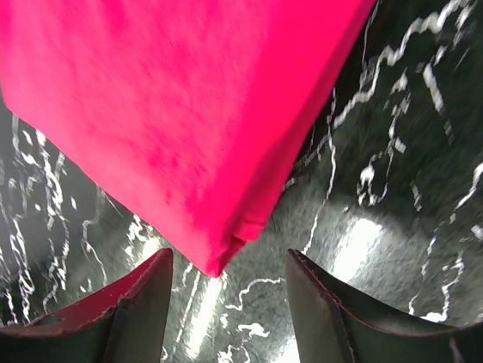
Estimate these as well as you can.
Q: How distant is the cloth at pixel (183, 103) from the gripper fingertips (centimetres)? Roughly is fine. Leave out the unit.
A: 7
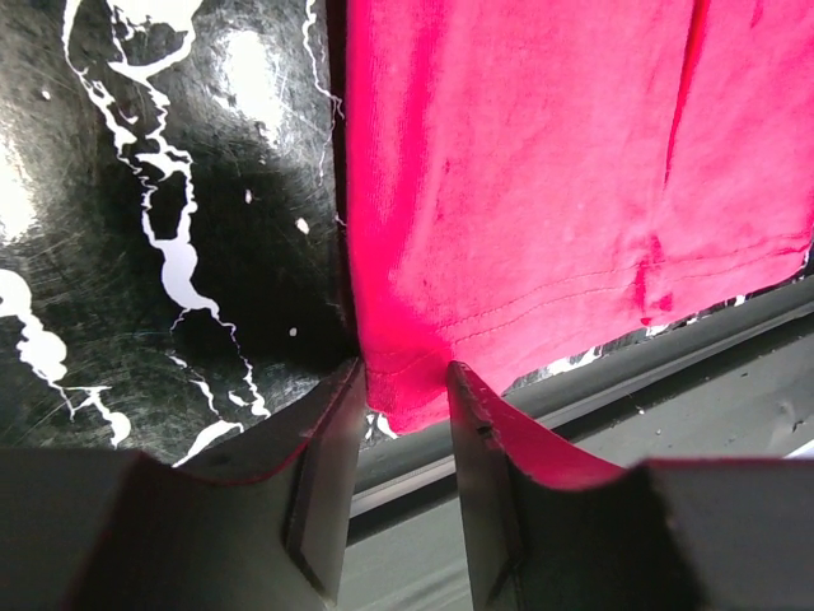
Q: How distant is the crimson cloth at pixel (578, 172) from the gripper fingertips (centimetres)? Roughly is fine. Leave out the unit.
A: 8
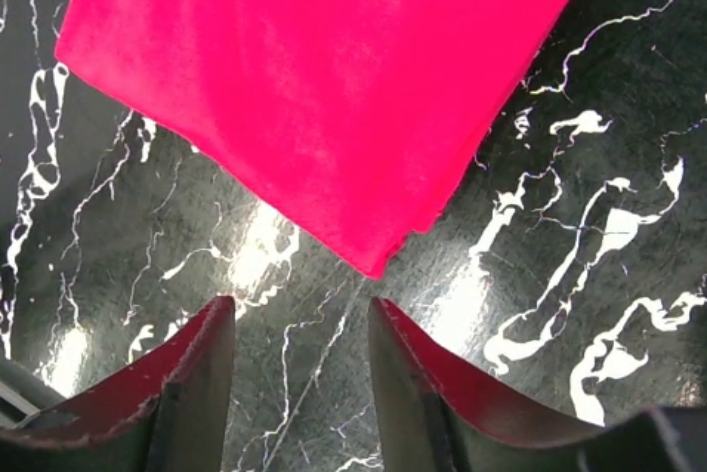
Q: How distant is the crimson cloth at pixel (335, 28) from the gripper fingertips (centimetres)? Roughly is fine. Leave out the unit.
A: 15
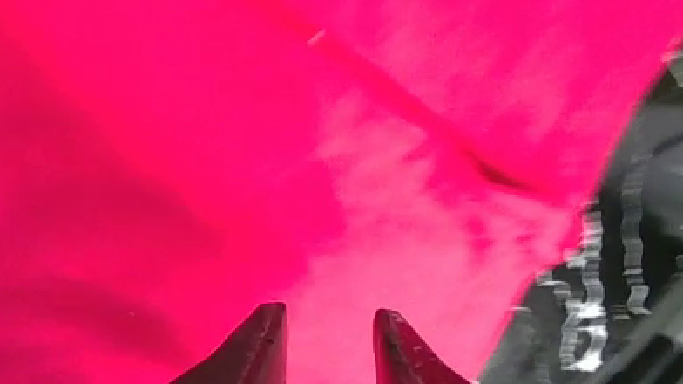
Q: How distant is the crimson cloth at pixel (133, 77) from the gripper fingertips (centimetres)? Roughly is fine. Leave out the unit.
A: 7
